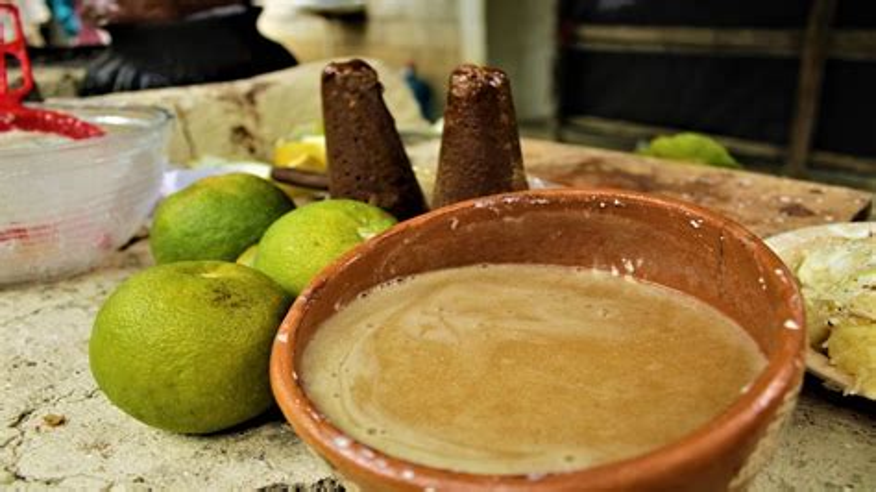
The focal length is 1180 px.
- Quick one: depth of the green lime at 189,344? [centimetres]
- 41.5cm.
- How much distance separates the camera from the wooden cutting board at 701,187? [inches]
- I'd estimate 26.1in.
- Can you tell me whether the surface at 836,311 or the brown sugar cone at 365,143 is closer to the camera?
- The surface at 836,311 is nearer.
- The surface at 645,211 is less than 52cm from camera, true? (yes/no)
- Yes.
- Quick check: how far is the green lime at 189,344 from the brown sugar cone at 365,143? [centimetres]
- Approximately 15.1cm.
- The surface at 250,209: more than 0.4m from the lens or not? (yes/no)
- Yes.
